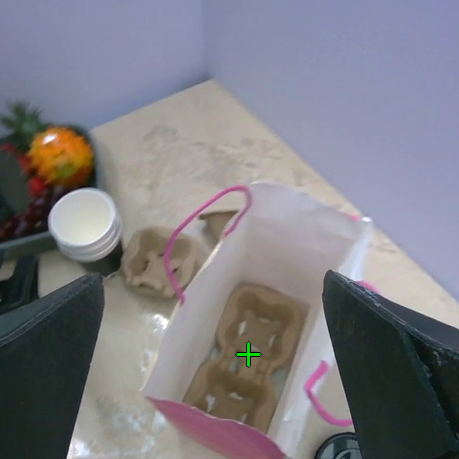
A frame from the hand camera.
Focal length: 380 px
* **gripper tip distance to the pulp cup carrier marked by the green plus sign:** 38.3 cm.
